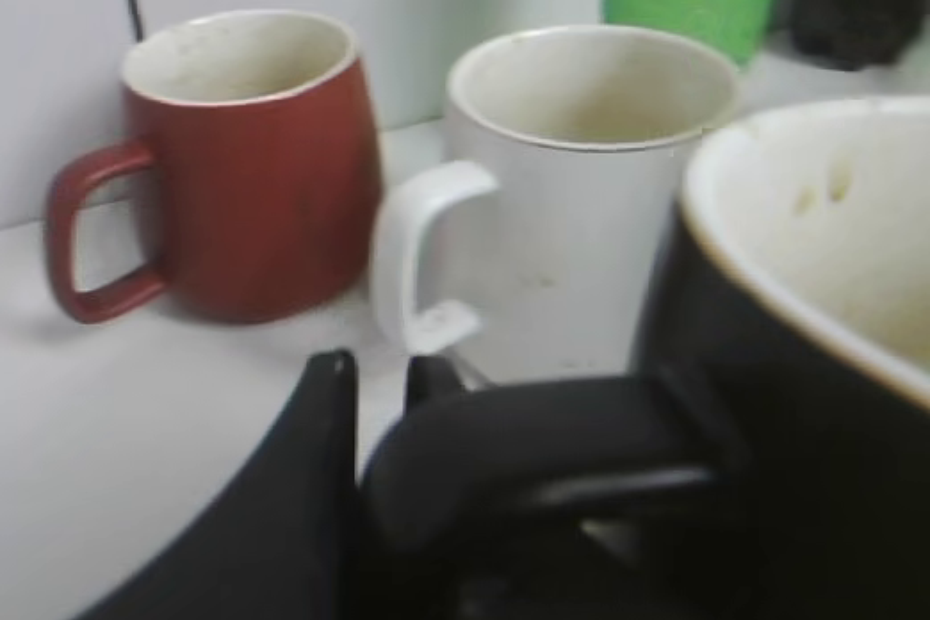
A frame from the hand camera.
To approach the maroon mug at (255, 203) from the side facing the white mug at (571, 123), do I come in from the right or left, in the camera view?
Answer: right
If this photo were flipped horizontally, left to right, would the maroon mug at (255, 203) be on the left or right side of the white mug at (571, 123)?
Answer: right
